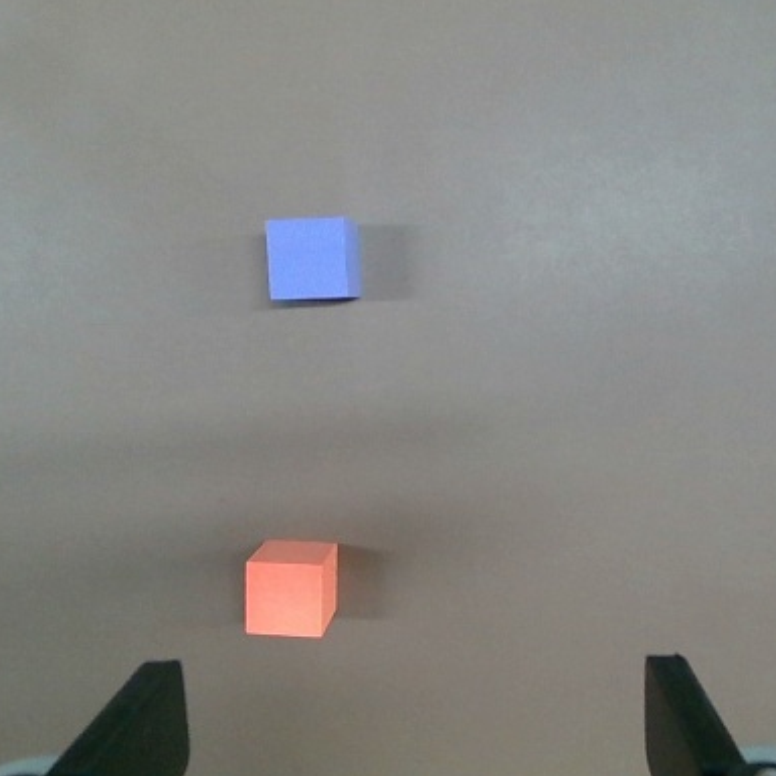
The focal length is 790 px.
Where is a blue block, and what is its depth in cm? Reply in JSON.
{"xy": [312, 253], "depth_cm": 58.4}
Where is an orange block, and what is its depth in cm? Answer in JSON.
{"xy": [289, 580], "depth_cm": 61.7}
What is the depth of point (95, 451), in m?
0.67
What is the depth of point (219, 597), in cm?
68.4
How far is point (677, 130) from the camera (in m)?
0.62
